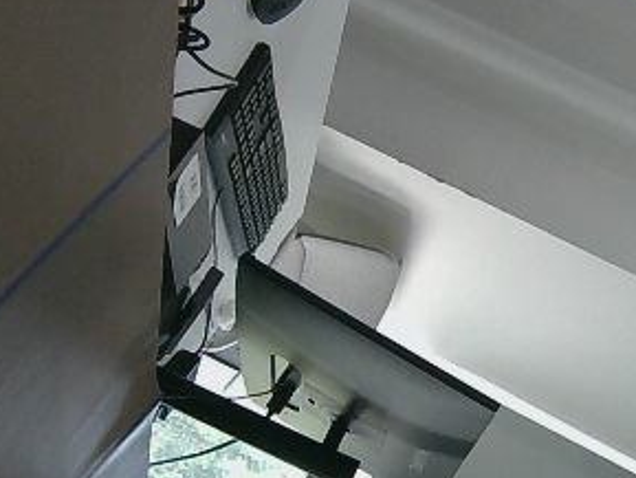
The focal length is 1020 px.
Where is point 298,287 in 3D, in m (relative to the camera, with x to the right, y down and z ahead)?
(-0.020, 0.051, 1.074)

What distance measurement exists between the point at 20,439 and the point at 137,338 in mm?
181

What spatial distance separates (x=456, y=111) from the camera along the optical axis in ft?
8.384

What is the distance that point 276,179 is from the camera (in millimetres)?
1547

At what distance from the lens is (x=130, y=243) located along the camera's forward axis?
0.879 m

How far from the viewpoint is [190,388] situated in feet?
4.201

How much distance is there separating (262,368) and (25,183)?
669 mm

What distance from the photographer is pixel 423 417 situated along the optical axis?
113.0 centimetres

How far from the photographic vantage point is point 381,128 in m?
2.508

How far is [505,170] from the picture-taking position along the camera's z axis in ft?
8.110

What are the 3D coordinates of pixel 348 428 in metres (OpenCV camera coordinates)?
(0.039, 0.241, 1.294)

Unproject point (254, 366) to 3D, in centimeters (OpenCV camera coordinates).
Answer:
(-8.1, 16.3, 131.1)

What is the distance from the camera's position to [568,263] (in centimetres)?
241.2

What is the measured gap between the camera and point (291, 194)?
5.729 ft

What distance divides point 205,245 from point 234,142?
0.504 ft
